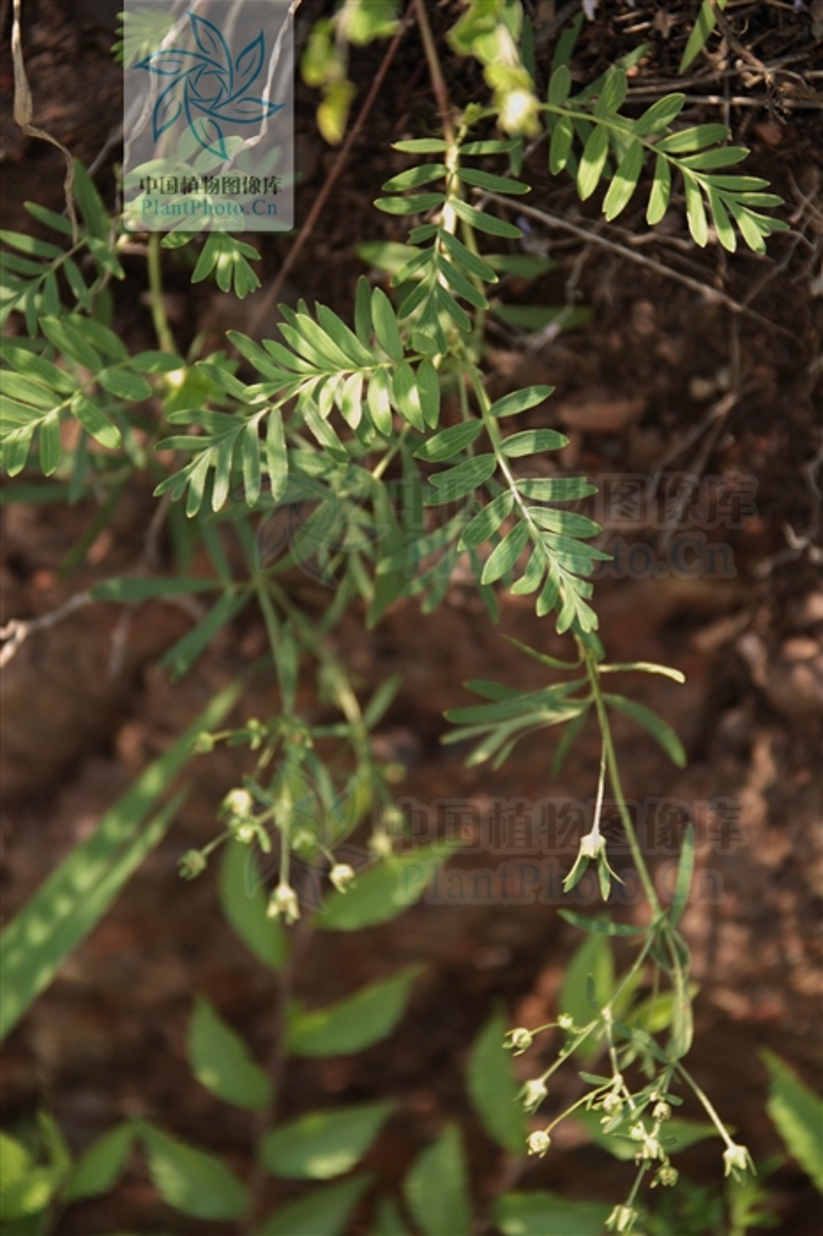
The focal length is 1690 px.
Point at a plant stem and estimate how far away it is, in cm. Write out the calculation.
Location: (158, 295)
Edges: (152, 232), (165, 350)
Apparent span = sqrt((165 - 152)^2 + (350 - 232)^2) = 119 px
Real span ≈ 2.4 cm
Distance from the camera = focal length * real span / apparent span = 1690 * 2.4 / 119 = 34.1 cm
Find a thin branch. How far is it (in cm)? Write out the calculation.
Location: (636, 260)
Edges: (484, 193), (792, 334)
Apparent span = sqrt((792 - 484)^2 + (334 - 193)^2) = 339 px
Real span ≈ 6.6 cm
Distance from the camera = focal length * real span / apparent span = 1690 * 6.6 / 339 = 32.9 cm
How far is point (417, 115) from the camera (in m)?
0.324
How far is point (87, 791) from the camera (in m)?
0.421
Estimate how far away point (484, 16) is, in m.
0.256
